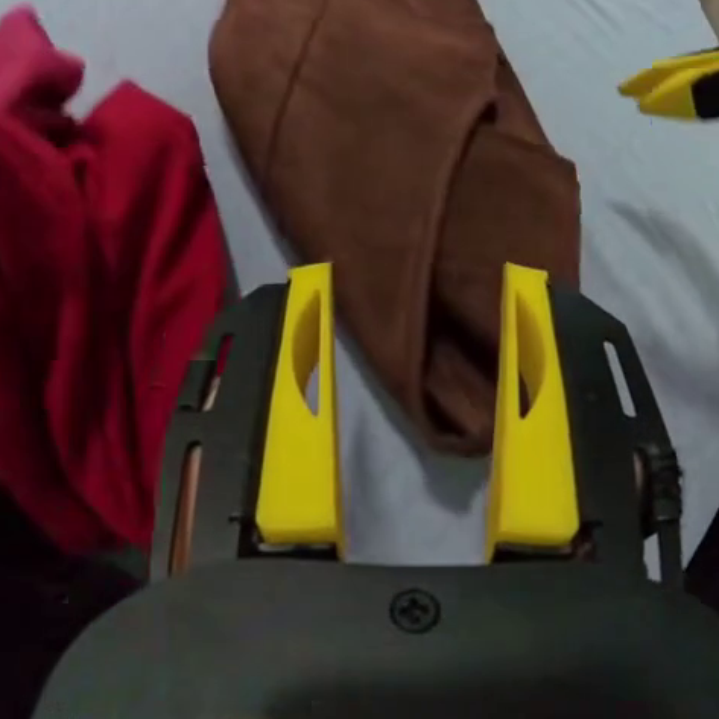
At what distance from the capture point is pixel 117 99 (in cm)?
17.4

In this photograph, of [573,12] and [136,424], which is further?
[573,12]

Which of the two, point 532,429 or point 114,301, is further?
point 114,301

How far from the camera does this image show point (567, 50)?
0.937ft

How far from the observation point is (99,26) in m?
0.24

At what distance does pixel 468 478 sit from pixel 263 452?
0.20m

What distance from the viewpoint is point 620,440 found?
0.07m

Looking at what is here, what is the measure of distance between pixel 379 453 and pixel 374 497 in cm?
2.7

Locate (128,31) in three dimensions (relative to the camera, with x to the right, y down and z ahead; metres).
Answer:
(-0.189, -0.237, 0.241)

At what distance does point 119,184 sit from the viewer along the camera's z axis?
6.48 inches

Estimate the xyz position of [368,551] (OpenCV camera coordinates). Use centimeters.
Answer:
(0.3, 11.5, 24.9)

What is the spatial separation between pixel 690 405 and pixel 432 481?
0.23 metres

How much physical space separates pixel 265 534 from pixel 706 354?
0.38 meters

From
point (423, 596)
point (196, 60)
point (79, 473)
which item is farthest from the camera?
point (196, 60)

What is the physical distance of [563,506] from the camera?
67 millimetres

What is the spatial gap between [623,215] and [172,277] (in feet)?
1.05

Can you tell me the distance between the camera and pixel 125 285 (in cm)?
17.3

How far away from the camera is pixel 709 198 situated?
30.5 centimetres

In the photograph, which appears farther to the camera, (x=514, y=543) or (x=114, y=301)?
(x=114, y=301)

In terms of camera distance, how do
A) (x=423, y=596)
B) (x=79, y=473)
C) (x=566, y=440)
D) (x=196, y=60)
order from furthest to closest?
(x=196, y=60), (x=79, y=473), (x=566, y=440), (x=423, y=596)

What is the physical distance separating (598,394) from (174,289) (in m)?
0.17

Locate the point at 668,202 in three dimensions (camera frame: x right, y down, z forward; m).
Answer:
(0.268, -0.127, 0.293)

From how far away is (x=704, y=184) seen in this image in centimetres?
30.5
